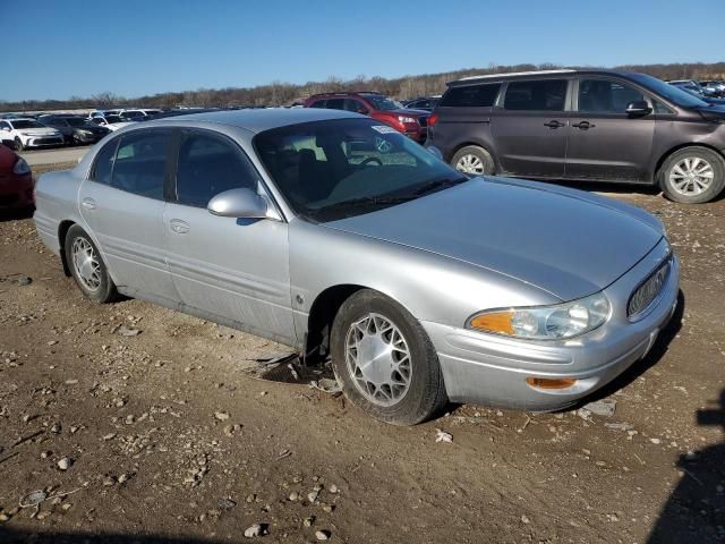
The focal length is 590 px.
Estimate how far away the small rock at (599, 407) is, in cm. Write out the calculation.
Edges: (583, 406), (615, 409)
Real size ≈ 17.3 cm
Size in pixels = √((615 - 583)² + (409 - 406)²) = 32 px
Distance from the camera = focal length × real size / size in pixels = 590 × 17.3 / 32 = 319.0 cm
